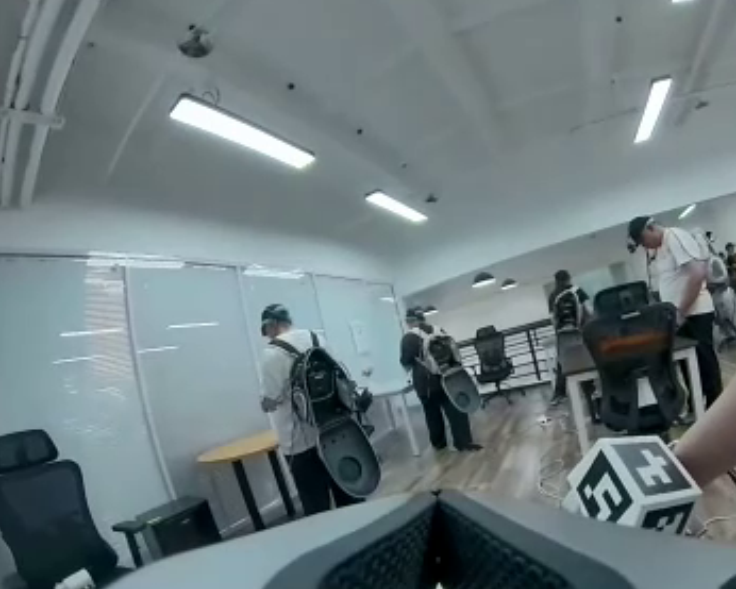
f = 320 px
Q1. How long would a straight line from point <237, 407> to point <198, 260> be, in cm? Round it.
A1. 143 centimetres.

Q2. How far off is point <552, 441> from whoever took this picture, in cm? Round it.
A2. 249 centimetres.

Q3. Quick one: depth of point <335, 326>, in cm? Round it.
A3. 431 centimetres.

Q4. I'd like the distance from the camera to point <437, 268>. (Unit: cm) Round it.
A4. 524 centimetres.

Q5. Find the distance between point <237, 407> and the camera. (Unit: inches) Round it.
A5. 111 inches.

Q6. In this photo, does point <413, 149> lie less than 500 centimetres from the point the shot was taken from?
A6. Yes.

